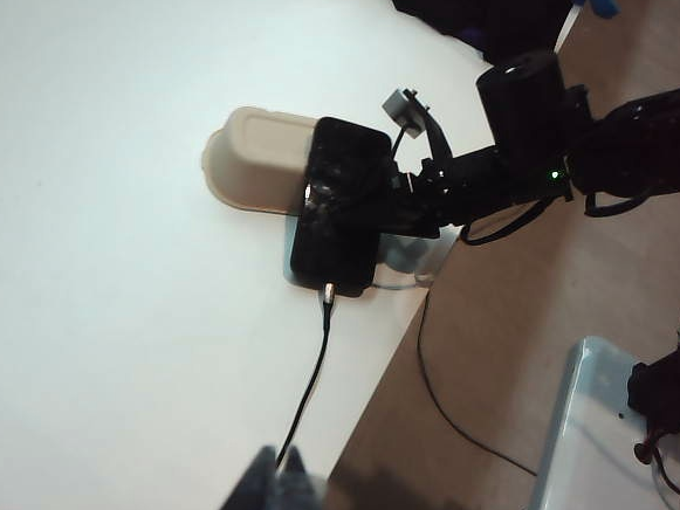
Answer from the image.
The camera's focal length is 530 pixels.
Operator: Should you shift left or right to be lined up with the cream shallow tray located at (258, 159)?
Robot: Confirmed: left.
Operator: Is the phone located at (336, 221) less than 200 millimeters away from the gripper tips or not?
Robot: No.
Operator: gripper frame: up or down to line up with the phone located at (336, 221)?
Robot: In the end effector's frame, pointing straight at the phone located at (336, 221) requires the gripper to move down.
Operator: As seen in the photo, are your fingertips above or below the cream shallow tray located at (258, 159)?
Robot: The fingertips appear below the cream shallow tray located at (258, 159) in the photo.
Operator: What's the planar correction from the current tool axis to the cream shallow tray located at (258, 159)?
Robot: It's 66 millimeters to the left and 90 millimeters down.
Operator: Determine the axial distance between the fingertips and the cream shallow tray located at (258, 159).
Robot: 425 millimeters more.
